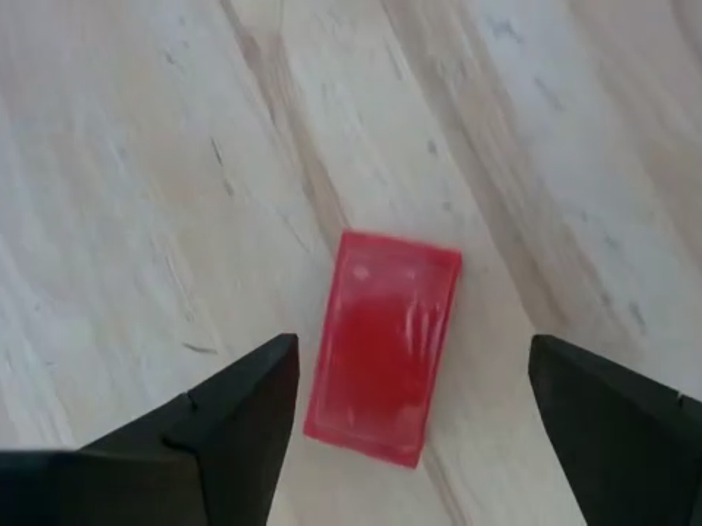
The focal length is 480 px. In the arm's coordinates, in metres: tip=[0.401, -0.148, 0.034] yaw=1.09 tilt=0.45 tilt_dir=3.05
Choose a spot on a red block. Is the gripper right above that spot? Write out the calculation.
Red block: pixel (392, 272)
Going straight down, the gripper lands at: (419, 344)
Error right in the picture ~ -0.007 m
Error up in the picture ~ 0.019 m
Picture right, in the arm's axes = (cos(yaw), sin(yaw)) = (cos(1.09), sin(1.09)) = (0.462, 0.887)
Picture up, in the arm's axes = (-sin(yaw), cos(yaw)) = (-0.887, 0.462)
Move = error right * picture right + error up * picture up = -0.007 * (0.462, 0.887) + 0.019 * (-0.887, 0.462) = (-0.020, 0.003) m
Goal = tip + move = (0.401, -0.148) + (-0.020, 0.003) = (0.381, -0.145) m
Distance to move = sqrt((-0.020)**2 + 0.003**2) = 0.02022 m
Lined up (within 0.02 m)? 0.02022 >= 0.02, so no
